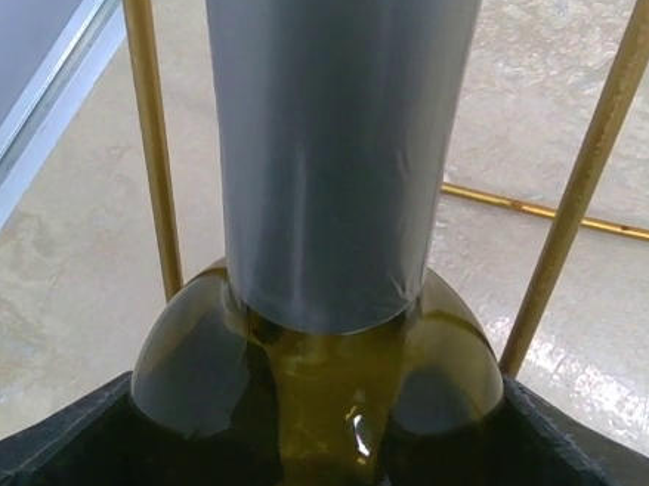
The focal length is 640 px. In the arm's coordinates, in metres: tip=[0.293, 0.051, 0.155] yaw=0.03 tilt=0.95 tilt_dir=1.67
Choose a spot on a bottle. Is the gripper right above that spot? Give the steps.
Bottle: at (317, 383)
Going straight down, the gripper lands at: (317, 386)
Gap right in the picture ≈ 0.006 m
Gap up in the picture ≈ 0.004 m
Picture right, in the arm's axes = (cos(yaw), sin(yaw)) = (cos(0.03), sin(0.03)) = (1.000, 0.030)
Picture up, in the arm's axes = (-sin(yaw), cos(yaw)) = (-0.030, 1.000)
Move = gap right · picture right + gap up · picture up = 0.006 · (1.000, 0.030) + 0.004 · (-0.030, 1.000) = (0.006, 0.004) m
Goal = tip + move = (0.293, 0.051) + (0.006, 0.004) = (0.299, 0.055) m
Distance to move = √(0.006² + 0.004²) = 0.007 m
Lined up (within 0.02 m)? 0.007 < 0.02, so yes
